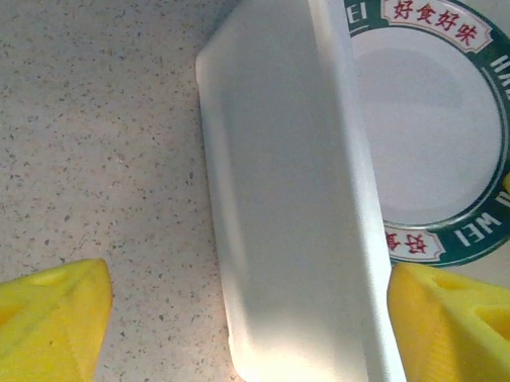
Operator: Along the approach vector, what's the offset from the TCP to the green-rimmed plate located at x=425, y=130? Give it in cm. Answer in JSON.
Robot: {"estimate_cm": 16.7}
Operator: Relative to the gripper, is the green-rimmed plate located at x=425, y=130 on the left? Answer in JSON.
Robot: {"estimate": false}
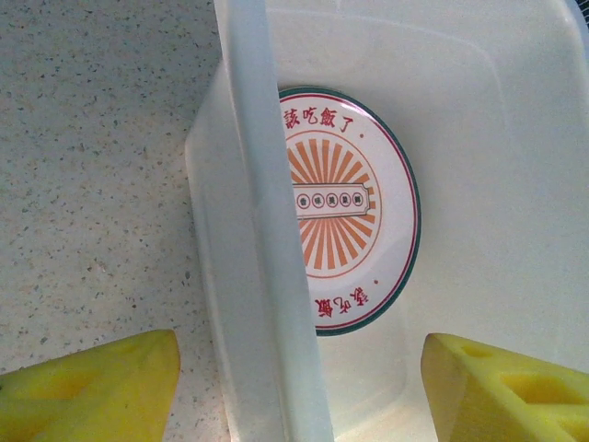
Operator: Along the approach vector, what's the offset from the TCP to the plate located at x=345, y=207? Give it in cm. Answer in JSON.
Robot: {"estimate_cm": 19.0}
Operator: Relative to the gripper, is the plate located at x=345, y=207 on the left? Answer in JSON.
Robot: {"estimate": false}
